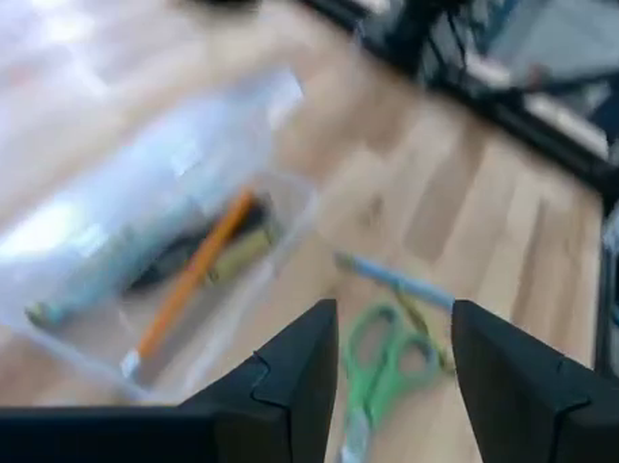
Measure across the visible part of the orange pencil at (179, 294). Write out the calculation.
Physical size ≈ 17.0 cm
Opposite edges: (125, 375), (249, 191)
Size in pixels = sqrt((249 - 125)^2 + (375 - 191)^2) = 222 px
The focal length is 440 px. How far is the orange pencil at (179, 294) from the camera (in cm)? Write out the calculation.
Depth = focal length * physical size / size in pixels = 440 * 17.0 / 222 = 33.7 cm
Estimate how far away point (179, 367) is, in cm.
29.1
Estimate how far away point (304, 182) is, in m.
0.431
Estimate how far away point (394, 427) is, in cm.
32.1
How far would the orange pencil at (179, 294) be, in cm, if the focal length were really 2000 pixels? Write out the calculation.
Depth = focal length * physical size / size in pixels = 2000 * 17.0 / 222 = 153.2 cm
